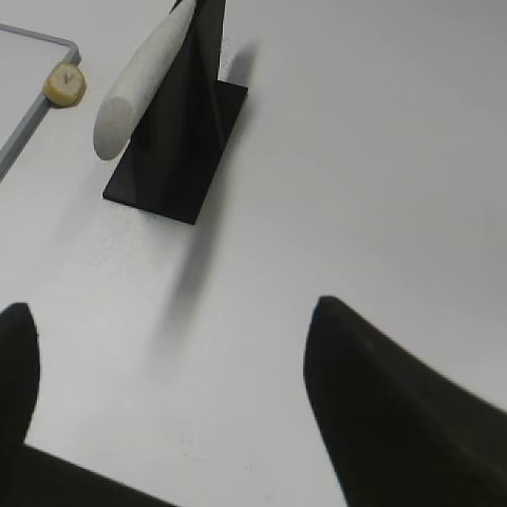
Prompt: Still short of the black angular stand at (193, 138) after the jaws advance 600 millimetres straight ahead? Reply YES or NO.
Response: NO

Prompt: gripper has to go left to reach the black angular stand at (193, 138)? Reply YES or NO.
Response: NO

